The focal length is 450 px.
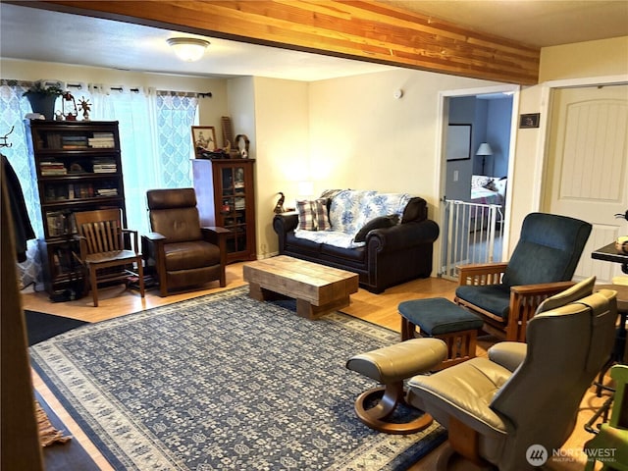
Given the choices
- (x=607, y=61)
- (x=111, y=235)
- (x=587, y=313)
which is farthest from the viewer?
(x=111, y=235)

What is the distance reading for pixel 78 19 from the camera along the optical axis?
9.53 feet

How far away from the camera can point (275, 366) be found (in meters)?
3.08

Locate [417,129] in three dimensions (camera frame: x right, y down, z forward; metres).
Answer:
(1.15, -1.19, 5.02)

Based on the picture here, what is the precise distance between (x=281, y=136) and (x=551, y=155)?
128 inches

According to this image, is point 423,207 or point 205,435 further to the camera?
point 423,207

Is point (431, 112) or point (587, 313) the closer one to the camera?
point (587, 313)

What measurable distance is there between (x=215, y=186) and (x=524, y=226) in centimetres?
349

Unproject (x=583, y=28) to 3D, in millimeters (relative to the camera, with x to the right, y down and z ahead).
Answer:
(1952, -1497, 3270)

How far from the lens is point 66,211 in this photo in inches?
182

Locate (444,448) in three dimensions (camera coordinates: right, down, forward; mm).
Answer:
(644, 1058, 2236)

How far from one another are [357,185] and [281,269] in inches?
78.1

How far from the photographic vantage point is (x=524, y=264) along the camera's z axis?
11.3 feet

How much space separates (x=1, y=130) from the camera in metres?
4.39

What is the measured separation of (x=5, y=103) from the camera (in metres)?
4.38

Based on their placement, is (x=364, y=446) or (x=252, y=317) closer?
(x=364, y=446)

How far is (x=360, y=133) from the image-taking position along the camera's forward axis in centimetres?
562

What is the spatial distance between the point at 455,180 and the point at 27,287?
223 inches

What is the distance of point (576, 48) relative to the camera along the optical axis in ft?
12.4

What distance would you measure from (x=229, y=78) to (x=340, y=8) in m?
3.86

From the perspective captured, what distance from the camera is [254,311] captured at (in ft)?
13.5

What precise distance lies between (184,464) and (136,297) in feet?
8.87

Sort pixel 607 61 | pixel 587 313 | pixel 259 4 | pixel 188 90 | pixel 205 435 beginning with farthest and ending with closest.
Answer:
pixel 188 90 > pixel 607 61 > pixel 205 435 > pixel 259 4 > pixel 587 313
